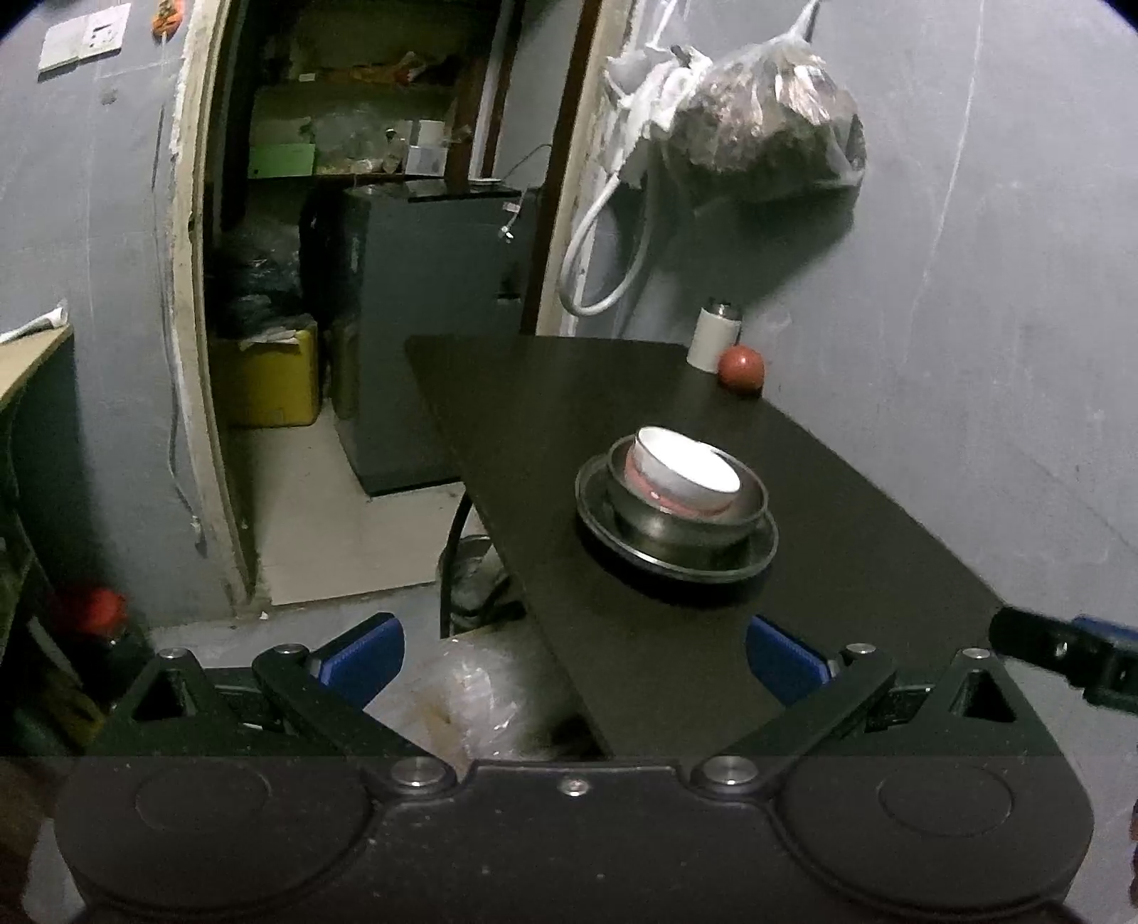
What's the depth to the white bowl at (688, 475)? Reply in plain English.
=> The camera is separated from the white bowl at (688, 475) by 36.2 cm.
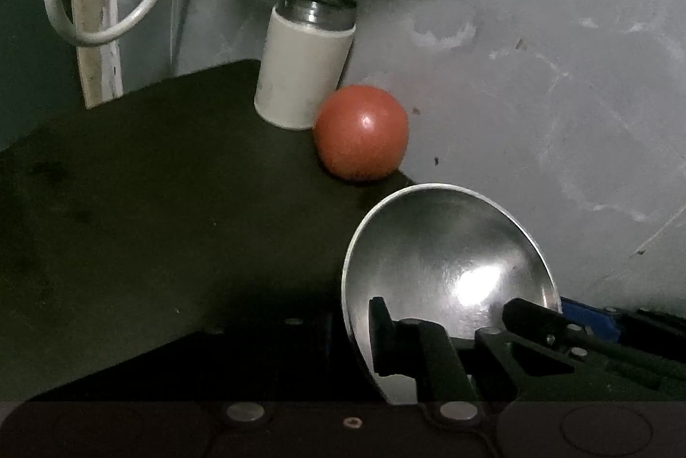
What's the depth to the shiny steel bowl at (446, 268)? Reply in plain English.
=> The camera is separated from the shiny steel bowl at (446, 268) by 18.7 cm.
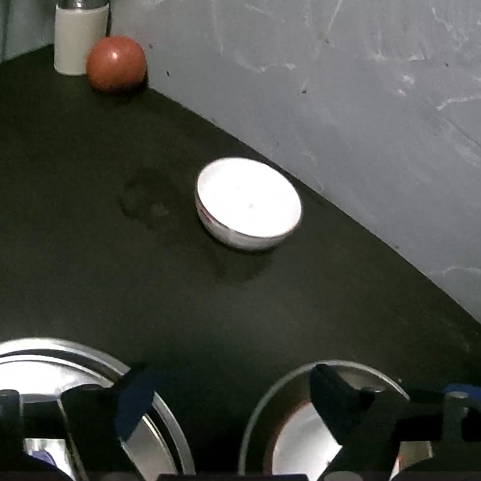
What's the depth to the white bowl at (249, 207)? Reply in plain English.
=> The camera is separated from the white bowl at (249, 207) by 31.9 cm.
